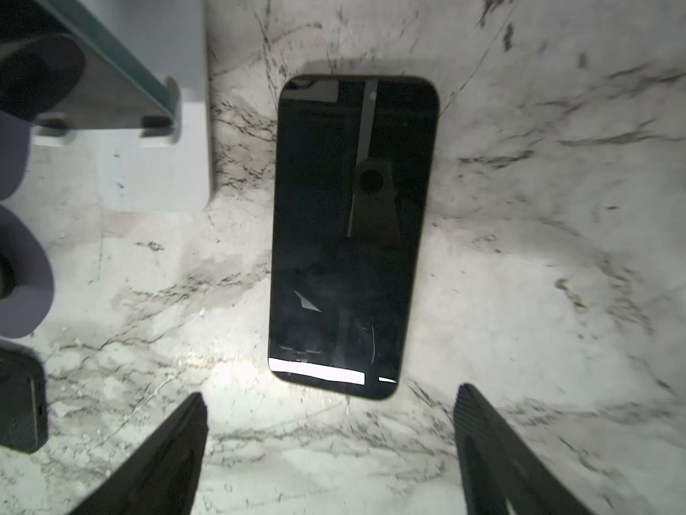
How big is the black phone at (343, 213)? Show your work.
Physical size ~ 14.5 cm
Edges: (318, 386), (363, 77)
Apparent size = sqrt((363 - 318)**2 + (386 - 77)**2) = 312 px
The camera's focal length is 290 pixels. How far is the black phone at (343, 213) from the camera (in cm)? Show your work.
Depth = focal length * physical size / apparent size = 290 * 14.5 / 312 = 13.5 cm
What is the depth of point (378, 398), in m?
0.153
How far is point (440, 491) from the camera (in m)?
0.163
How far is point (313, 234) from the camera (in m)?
0.144
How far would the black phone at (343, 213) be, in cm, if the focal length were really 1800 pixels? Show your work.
Depth = focal length * physical size / apparent size = 1800 * 14.5 / 312 = 83.7 cm
